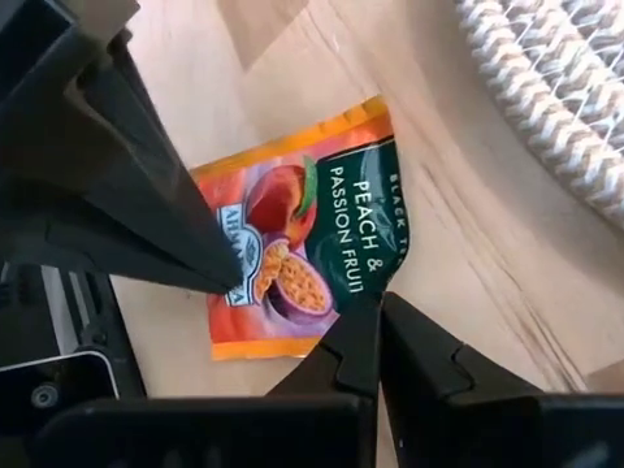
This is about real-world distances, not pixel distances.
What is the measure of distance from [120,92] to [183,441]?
12.0 centimetres

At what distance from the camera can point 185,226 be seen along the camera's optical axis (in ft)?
0.435

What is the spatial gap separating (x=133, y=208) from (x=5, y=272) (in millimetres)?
101

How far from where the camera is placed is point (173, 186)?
0.430ft

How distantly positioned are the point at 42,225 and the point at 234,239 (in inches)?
2.48

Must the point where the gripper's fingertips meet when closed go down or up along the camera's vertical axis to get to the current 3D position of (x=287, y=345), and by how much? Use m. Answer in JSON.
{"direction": "down", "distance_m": 0.021}

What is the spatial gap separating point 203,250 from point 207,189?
4.3 centimetres

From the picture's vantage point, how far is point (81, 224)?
121 millimetres

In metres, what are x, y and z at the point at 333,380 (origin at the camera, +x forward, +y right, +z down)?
(0.061, 0.003, 0.021)

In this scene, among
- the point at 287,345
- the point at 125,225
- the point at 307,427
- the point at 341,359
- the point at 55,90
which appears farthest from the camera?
the point at 287,345

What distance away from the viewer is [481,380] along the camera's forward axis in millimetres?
59

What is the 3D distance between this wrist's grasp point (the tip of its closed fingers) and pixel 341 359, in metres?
0.043

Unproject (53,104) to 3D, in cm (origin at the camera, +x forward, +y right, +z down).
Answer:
(9.0, -5.3, -2.7)

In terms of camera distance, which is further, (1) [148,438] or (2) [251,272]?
(2) [251,272]

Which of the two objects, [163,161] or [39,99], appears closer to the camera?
[39,99]

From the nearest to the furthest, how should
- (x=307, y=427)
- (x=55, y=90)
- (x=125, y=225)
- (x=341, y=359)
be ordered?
(x=307, y=427) < (x=341, y=359) < (x=55, y=90) < (x=125, y=225)

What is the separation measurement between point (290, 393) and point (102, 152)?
8.0 cm

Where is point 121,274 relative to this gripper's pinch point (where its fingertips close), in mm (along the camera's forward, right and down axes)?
(29, -79, -5)

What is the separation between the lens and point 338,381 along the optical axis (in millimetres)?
60

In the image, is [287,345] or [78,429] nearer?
[78,429]

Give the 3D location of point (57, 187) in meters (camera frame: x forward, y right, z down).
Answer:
(0.111, -0.065, -0.012)

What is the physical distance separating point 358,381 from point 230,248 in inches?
4.00

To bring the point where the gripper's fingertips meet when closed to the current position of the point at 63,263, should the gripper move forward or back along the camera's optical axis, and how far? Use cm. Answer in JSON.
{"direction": "forward", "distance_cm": 2.1}

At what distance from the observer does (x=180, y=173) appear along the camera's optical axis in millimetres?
139

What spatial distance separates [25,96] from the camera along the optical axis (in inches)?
3.38

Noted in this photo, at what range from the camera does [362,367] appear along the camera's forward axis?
0.213ft

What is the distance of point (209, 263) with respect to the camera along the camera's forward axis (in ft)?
0.472
